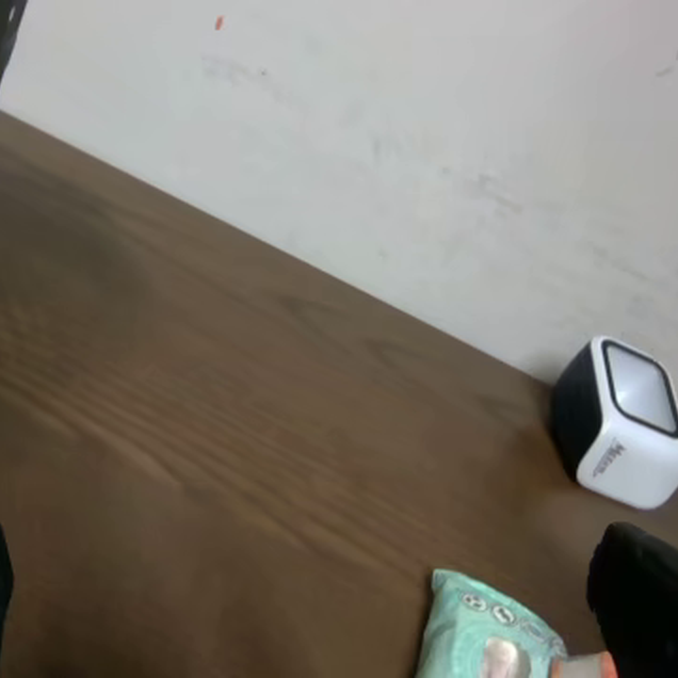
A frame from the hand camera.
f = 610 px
how much further does the gripper need to advance to be level with the green pouch
I need it in inches.
4.8
Before grasping, in my camera's picture, do I need to go up or down to point straight at the green pouch?
down
Give me the side offset to the green pouch, measured from the fingertips. I need it in inches.
3.6 to the right
